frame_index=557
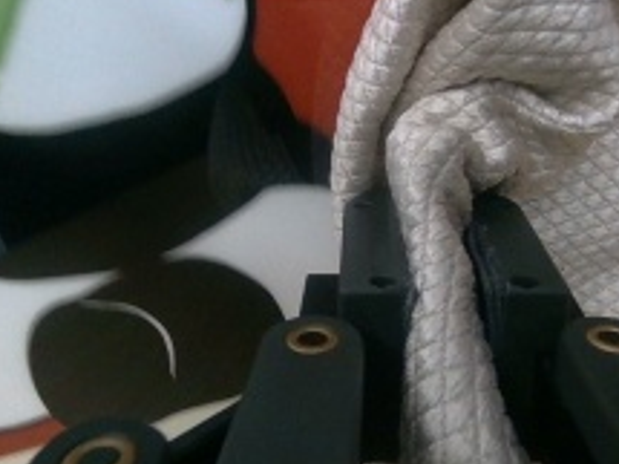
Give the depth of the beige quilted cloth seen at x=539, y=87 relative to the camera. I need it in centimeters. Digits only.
8.9
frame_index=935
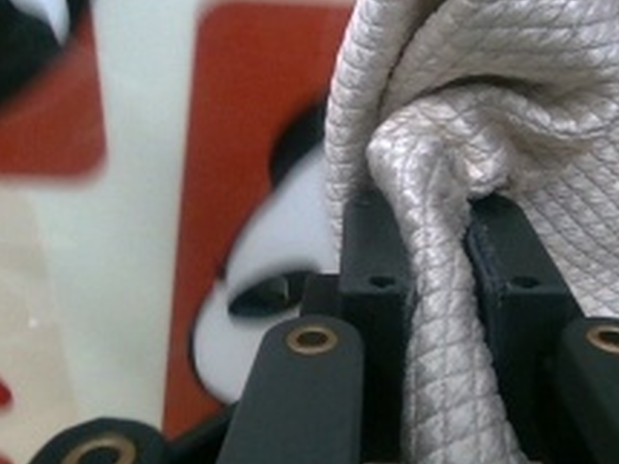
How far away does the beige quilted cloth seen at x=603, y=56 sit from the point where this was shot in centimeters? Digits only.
8.2
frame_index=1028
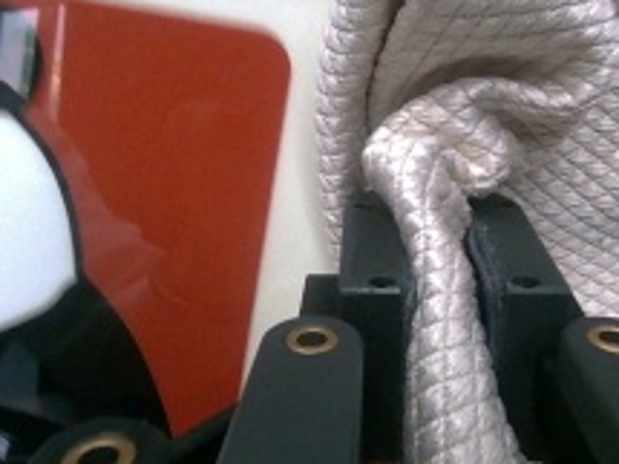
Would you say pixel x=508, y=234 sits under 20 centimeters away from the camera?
yes
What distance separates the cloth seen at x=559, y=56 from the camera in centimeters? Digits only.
8.2
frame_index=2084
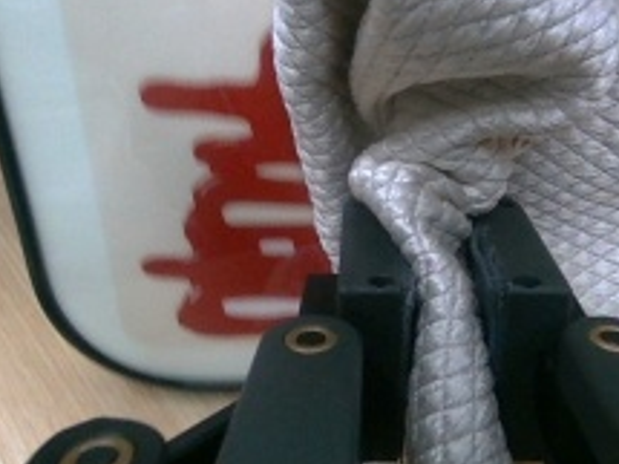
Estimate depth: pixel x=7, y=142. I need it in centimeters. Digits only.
10.0
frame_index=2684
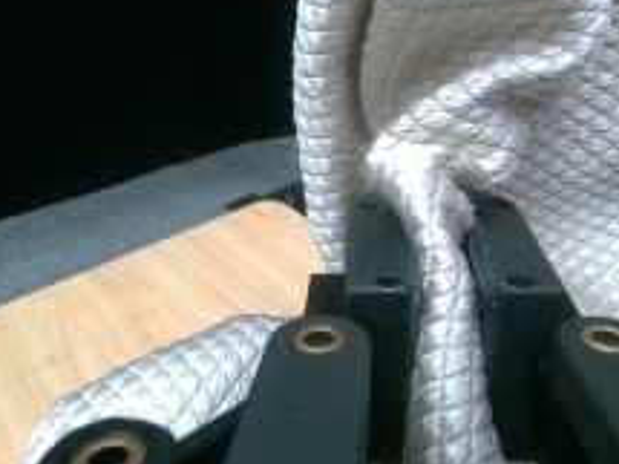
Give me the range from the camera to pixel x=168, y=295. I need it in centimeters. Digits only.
54.9
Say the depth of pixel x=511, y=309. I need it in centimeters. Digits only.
7.5
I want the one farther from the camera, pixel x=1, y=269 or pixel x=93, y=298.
pixel x=1, y=269
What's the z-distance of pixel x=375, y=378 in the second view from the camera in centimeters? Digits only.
7.9
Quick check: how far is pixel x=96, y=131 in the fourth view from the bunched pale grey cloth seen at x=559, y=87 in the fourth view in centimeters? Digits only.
6.9
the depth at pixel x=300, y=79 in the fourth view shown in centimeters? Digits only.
9.6
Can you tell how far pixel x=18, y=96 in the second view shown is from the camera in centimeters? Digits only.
9.9
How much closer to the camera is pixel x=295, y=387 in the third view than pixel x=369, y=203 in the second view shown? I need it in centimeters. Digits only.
3.4
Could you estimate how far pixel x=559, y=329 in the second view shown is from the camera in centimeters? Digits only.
7.5
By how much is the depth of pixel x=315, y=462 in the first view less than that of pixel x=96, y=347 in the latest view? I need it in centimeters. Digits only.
44.2
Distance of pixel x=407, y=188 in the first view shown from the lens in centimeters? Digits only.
9.2
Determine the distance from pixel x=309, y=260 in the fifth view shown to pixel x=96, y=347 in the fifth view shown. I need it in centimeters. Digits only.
20.3
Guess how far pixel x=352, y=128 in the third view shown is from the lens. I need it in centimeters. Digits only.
9.3
